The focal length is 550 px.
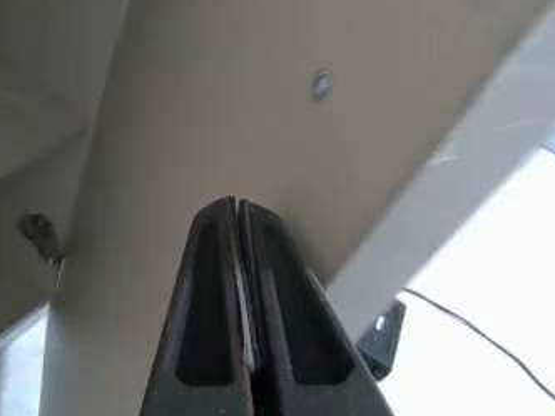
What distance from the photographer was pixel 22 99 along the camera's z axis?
48.0 centimetres

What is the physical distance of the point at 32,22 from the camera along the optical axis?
1.559 ft

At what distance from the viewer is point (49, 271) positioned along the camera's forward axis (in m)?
0.614

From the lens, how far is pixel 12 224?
0.597m

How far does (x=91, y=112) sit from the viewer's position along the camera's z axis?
0.500 meters

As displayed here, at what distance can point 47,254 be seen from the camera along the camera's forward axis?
58.8 centimetres

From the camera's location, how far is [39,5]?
1.523 feet

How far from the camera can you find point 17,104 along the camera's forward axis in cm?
47.1

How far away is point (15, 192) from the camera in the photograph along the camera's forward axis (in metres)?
0.574
